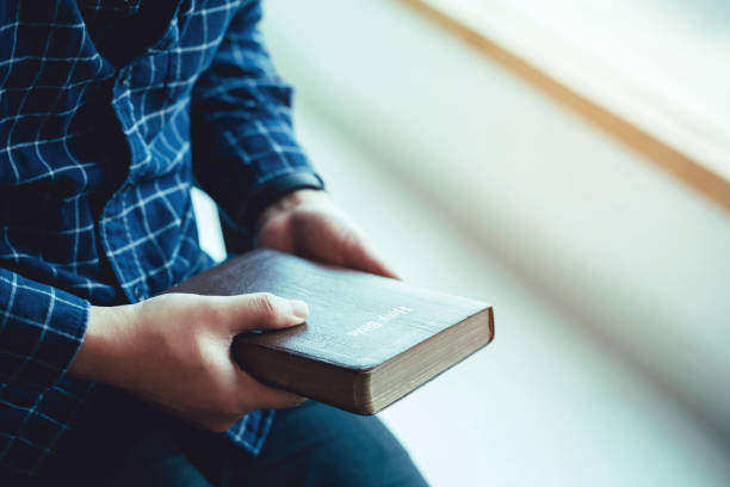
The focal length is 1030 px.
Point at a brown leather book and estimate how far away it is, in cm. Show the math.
Pixel: (348, 331)
Endpoints: (169, 290), (487, 343)
Apparent size = √((487 - 169)² + (343 - 290)²) = 322 px
Actual size ≈ 20.0 cm
Depth = focal length × actual size / apparent size = 1030 × 20.0 / 322 = 64.0 cm
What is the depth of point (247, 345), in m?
0.649
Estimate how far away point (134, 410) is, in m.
0.701
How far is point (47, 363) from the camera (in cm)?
62.9
